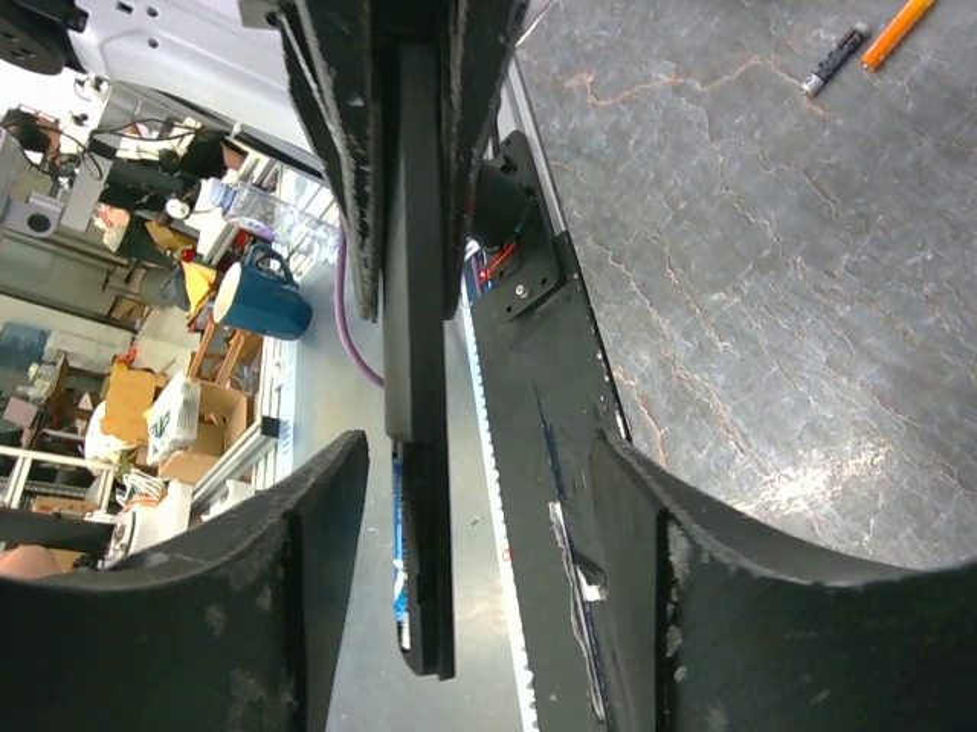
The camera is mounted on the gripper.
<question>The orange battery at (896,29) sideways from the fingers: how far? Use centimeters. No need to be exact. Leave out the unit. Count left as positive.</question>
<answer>-22</answer>
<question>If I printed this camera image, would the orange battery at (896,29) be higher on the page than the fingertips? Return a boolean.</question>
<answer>True</answer>
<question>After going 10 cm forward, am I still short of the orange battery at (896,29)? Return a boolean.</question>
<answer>True</answer>
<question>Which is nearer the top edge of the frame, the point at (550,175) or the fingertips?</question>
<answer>The point at (550,175)</answer>
